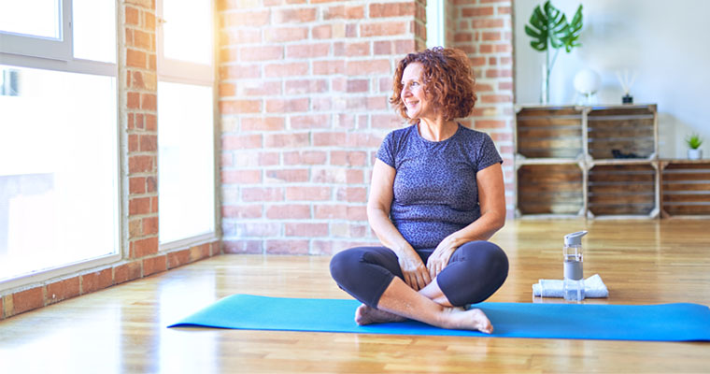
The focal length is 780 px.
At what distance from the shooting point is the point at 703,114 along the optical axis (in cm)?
675

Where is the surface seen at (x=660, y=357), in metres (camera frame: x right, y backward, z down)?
(0.86, -2.20, 0.48)

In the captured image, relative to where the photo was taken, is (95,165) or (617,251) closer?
(95,165)

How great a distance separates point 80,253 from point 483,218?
1783 millimetres

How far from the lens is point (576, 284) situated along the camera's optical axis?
3086 mm

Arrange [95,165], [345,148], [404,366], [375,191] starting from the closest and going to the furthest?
[404,366]
[375,191]
[95,165]
[345,148]

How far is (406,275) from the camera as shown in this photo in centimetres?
262

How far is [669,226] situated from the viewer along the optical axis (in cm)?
587

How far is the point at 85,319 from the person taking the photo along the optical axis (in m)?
2.84

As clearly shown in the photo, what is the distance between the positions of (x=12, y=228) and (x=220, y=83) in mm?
1867

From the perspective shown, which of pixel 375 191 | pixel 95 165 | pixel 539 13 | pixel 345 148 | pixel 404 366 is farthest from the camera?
pixel 539 13

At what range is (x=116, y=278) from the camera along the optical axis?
3.56 m

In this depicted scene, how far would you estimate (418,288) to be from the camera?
103 inches

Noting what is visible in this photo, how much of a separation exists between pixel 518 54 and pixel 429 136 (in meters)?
4.50

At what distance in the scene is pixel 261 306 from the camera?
2.97 metres

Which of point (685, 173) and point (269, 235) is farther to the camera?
point (685, 173)

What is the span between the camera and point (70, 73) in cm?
327

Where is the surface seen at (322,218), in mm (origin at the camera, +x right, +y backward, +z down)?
(-182, -4422, 177)

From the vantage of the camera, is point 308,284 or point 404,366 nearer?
point 404,366

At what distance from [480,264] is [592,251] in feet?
7.47

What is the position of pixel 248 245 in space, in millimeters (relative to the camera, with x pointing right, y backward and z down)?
(-624, -4566, 341)

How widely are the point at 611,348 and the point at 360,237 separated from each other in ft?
7.17

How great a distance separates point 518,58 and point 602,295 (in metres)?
4.25
